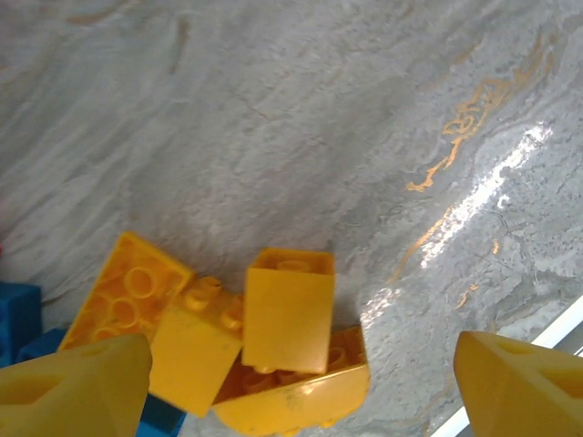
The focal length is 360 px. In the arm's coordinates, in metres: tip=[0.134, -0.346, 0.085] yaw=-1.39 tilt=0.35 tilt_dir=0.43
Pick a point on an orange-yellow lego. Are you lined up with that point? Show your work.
Orange-yellow lego: pixel (290, 282)
Going straight down, the gripper lands at: (309, 305)
Offset right in the image ≈ -0.007 m
Offset up in the image ≈ 0.008 m
Image right, in the arm's axes = (cos(yaw), sin(yaw)) = (cos(-1.39), sin(-1.39)) = (0.180, -0.984)
Image up, in the arm's axes = (-sin(yaw), cos(yaw)) = (0.984, 0.180)
Move = offset right × image right + offset up × image up = -0.007 × (0.180, -0.984) + 0.008 × (0.984, 0.180) = (0.007, 0.008) m
Target = tip + move = (0.134, -0.346) + (0.007, 0.008) = (0.141, -0.338) m
Length of the move = √(0.007² + 0.008²) = 0.011 m
Lined up (within 0.02 m)? 0.011 < 0.02, so yes
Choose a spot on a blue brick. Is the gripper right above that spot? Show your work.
Blue brick: pixel (21, 325)
Going straight down, the gripper lands at: (309, 305)
Offset right in the image ≈ -0.133 m
Offset up in the image ≈ -0.021 m
Image right, in the arm's axes = (cos(yaw), sin(yaw)) = (cos(-1.39), sin(-1.39)) = (0.180, -0.984)
Image up, in the arm's axes = (-sin(yaw), cos(yaw)) = (0.984, 0.180)
Move = offset right × image right + offset up × image up = -0.133 × (0.180, -0.984) + (-0.021) × (0.984, 0.180) = (-0.045, 0.127) m
Target = tip + move = (0.134, -0.346) + (-0.045, 0.127) = (0.089, -0.219) m
Length of the move = √((-0.045)² + 0.127²) = 0.135 m
Lined up (within 0.02 m)? 0.135 ≥ 0.02, so no
